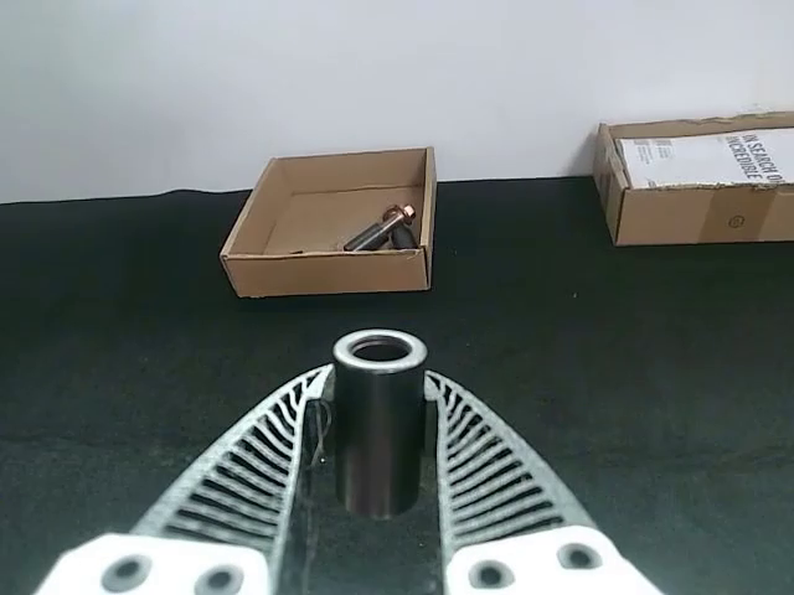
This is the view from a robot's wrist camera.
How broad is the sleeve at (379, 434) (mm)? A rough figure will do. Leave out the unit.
20

